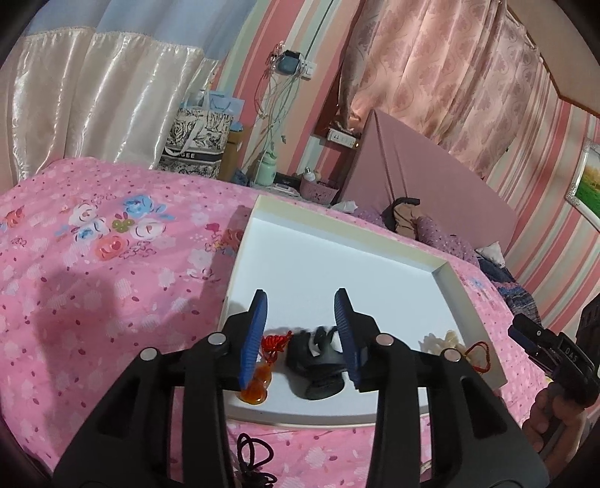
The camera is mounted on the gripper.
depth of point (179, 372)
(in centimetres)
6.3

What's the range from the camera to point (232, 233)? (in centimetres)
25.3

Under 190 centimeters from the camera, point (363, 80)? Write 1 for yes and 0 for no.
1

Determine whether point (353, 108) is positioned at a distance of less than 66 centimeters from the camera. Write 1 for yes and 0 for no.
0

Identify whichever of point (257, 253) and point (453, 285) lies farther from the camera.
point (453, 285)

Quick check: how far is point (353, 108) from point (232, 233)? (in centimetres)
107.0

Give me the range from the camera to point (262, 275). (in centimetres)
21.9

